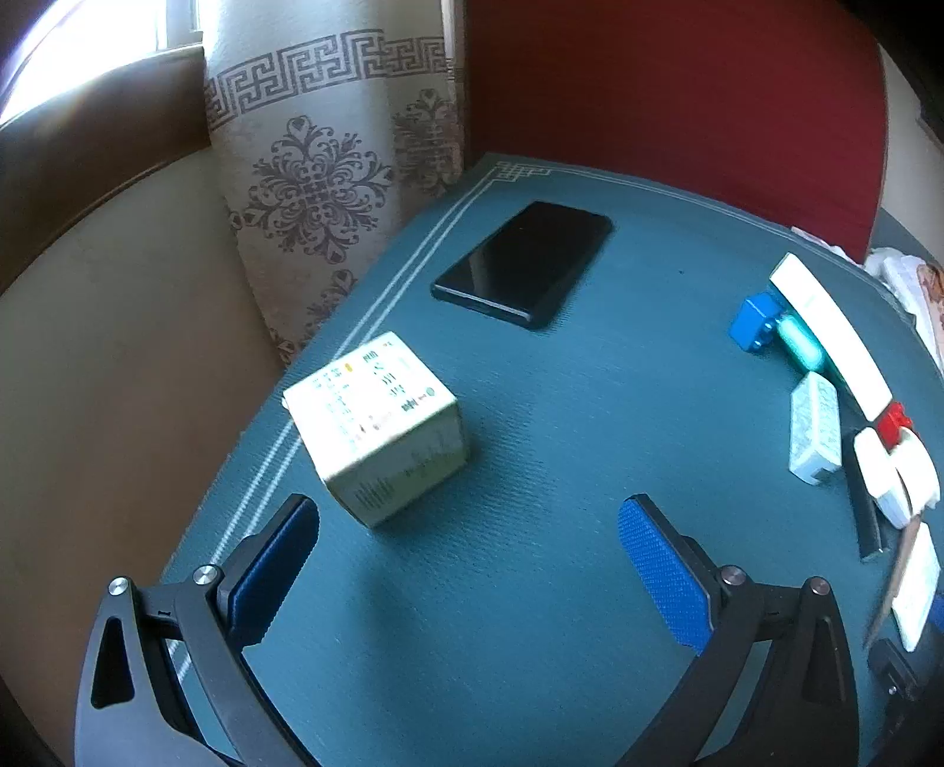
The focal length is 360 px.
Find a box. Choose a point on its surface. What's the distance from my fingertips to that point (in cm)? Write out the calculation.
Where the fingertips would meet: at (464, 490), depth ≈ 13.1 cm
Box: at (381, 425), depth ≈ 10.7 cm
Forward = object depth - fingertip depth = 10.7 - 13.1 = -2.4 cm
Right of the fingertips ≈ -2.5 cm
Down from the fingertips ≈ -2.6 cm
Distance = sqrt(forward^2 + right^2 + down^2) = sqrt((-2.4)^2 + (-2.5)^2 + (-2.6)^2) = 4.3 cm
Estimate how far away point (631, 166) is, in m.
0.853
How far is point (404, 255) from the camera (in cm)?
26.2
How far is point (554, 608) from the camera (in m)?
0.109
